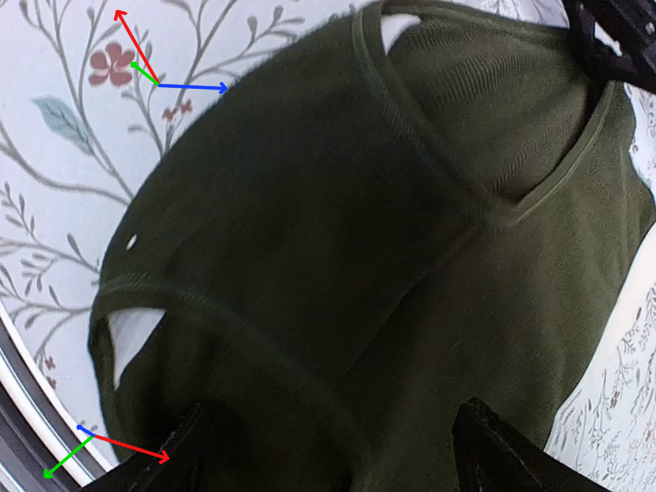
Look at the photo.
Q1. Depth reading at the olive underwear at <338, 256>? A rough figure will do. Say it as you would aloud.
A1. ten centimetres

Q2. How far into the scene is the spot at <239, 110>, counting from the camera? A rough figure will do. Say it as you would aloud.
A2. nine centimetres

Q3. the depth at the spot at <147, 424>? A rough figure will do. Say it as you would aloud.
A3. nine centimetres

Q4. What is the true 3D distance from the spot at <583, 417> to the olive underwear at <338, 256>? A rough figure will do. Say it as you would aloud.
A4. nineteen centimetres

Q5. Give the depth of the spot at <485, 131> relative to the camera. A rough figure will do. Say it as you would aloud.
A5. eleven centimetres

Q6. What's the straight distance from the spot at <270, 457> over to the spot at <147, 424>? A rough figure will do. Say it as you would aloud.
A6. four centimetres

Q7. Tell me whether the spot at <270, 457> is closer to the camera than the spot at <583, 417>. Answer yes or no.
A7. yes

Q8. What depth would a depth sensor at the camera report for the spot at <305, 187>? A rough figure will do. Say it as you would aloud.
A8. ten centimetres

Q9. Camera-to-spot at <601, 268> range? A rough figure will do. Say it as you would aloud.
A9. fourteen centimetres

